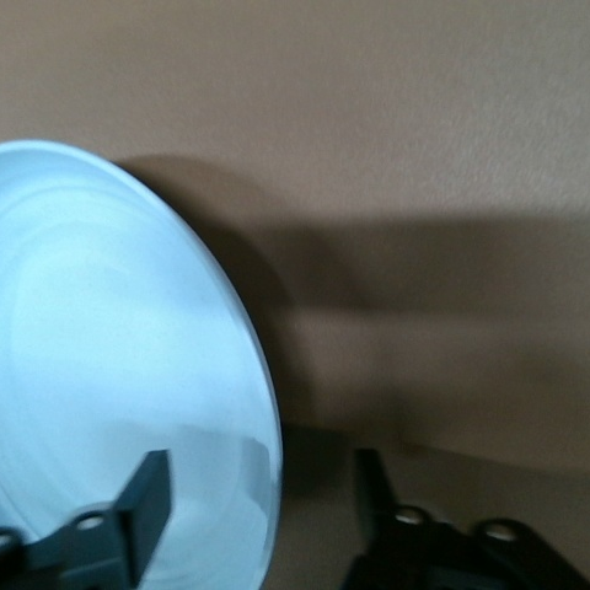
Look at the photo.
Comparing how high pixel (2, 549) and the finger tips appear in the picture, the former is lower.
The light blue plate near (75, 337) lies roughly 100 mm from the fingertips.
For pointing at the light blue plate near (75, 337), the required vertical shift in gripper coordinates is up.
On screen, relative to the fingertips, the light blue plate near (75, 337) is higher.
